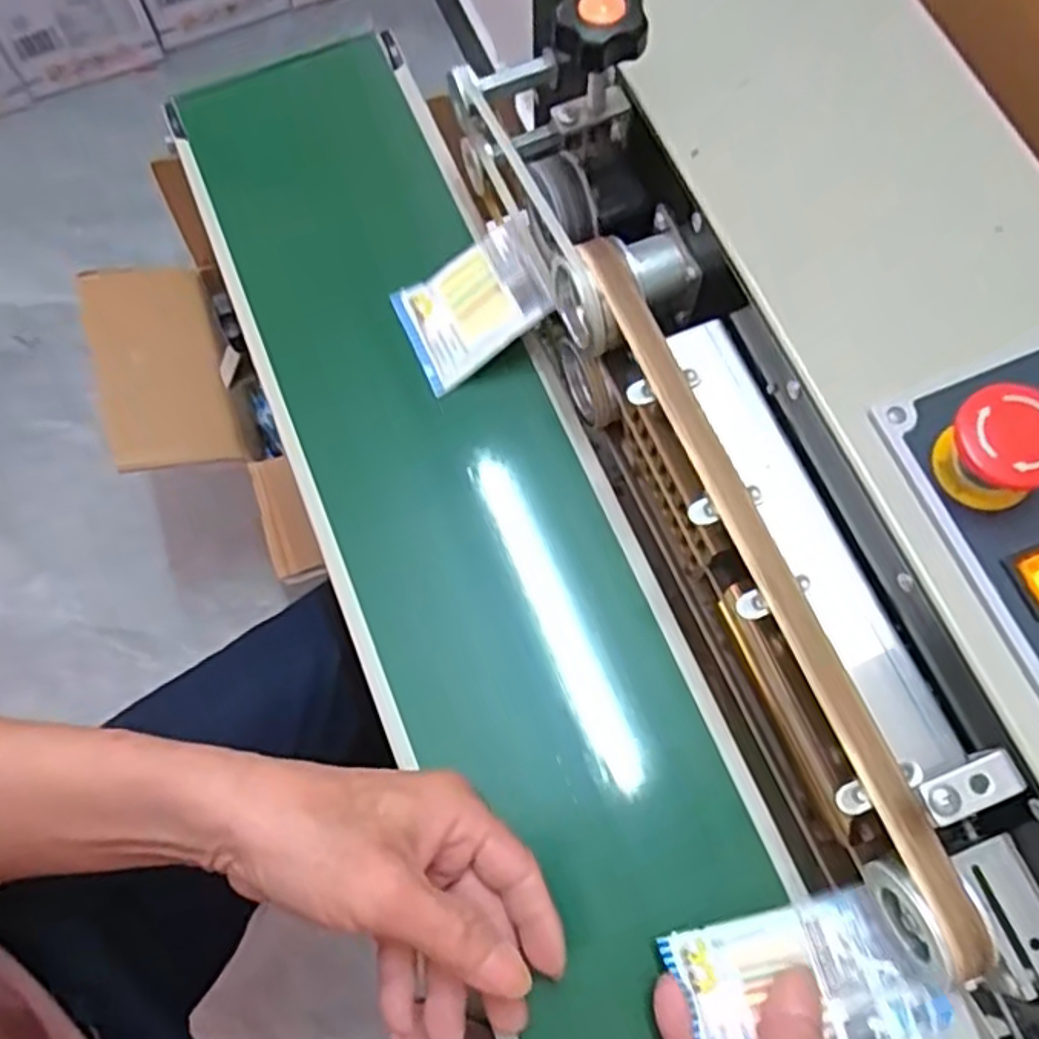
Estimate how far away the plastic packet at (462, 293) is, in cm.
45.8
